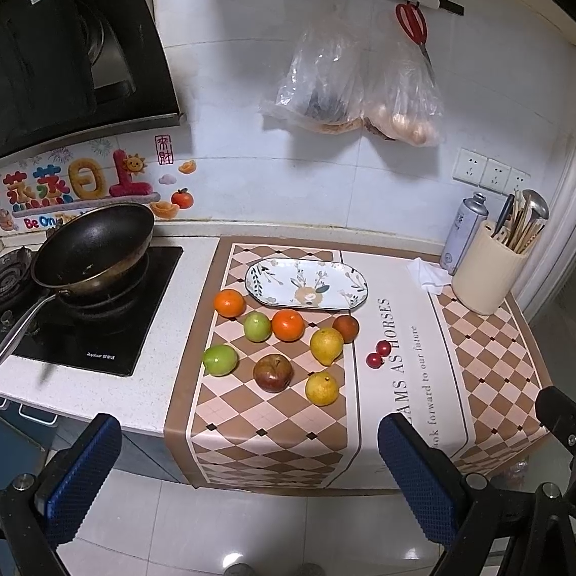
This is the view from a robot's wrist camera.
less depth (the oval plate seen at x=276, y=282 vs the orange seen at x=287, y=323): The orange.
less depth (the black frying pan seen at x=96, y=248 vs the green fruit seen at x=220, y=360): The green fruit.
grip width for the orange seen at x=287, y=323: 63 millimeters.
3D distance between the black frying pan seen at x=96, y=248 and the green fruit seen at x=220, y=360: 468 millimeters.
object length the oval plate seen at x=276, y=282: 281 millimeters.
